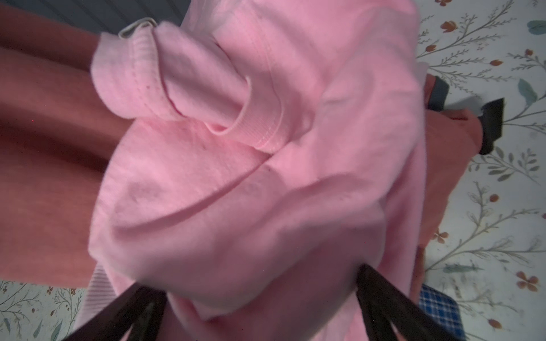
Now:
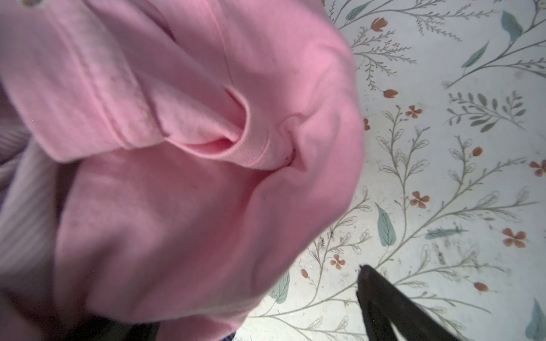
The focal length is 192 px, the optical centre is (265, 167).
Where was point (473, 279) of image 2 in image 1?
[488, 316]
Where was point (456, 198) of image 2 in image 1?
[473, 237]
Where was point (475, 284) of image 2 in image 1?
[489, 320]
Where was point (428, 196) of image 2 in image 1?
[446, 233]
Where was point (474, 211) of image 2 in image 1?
[490, 252]
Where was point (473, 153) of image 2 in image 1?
[490, 199]
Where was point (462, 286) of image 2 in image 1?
[477, 320]
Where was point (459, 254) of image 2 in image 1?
[475, 290]
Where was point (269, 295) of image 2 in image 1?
hidden
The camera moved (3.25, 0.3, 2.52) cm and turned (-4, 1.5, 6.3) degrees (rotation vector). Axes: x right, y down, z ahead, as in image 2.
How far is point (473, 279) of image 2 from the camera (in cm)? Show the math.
Same point in image 1: (488, 316)
Lens distortion: small, but non-square pixels can throw off triangulation
Estimated depth ≈ 14.7 cm
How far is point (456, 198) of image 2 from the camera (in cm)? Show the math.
Same point in image 1: (473, 237)
Lens distortion: small
Without the rotation = (473, 237) rotated by (4, -1.5, -6.3) degrees = (464, 199)
Disparity in x = 464 − 456 = 8 px, too small to triangulate
Estimated depth ≈ 15.8 cm
